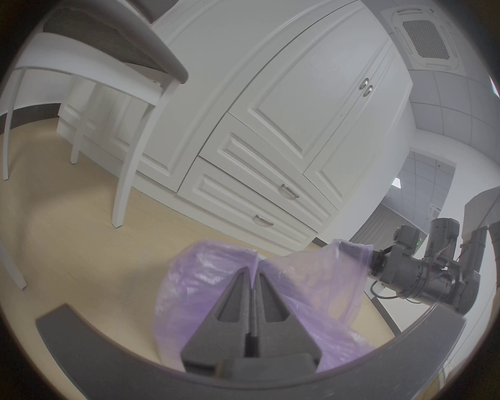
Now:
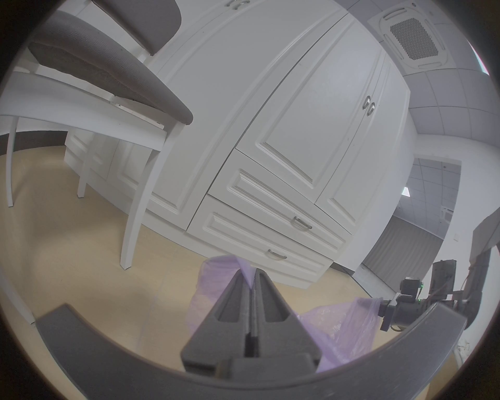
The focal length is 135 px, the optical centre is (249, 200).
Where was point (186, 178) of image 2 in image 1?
[178, 139]
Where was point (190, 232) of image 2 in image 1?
[180, 194]
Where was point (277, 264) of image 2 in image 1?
[263, 231]
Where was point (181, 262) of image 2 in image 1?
[170, 223]
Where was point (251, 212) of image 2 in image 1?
[240, 176]
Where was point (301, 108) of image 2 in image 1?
[297, 79]
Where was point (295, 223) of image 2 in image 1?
[283, 191]
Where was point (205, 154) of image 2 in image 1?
[198, 117]
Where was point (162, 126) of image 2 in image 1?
[158, 84]
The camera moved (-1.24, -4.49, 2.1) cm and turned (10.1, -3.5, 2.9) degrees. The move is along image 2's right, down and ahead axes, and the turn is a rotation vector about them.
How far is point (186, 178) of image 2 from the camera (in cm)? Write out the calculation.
Match in image 1: (178, 139)
Lens distortion: too large to triangulate
Estimated depth ≈ 43.7 cm
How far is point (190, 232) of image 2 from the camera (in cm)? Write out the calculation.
Match in image 1: (180, 194)
Lens distortion: too large to triangulate
Estimated depth ≈ 49.6 cm
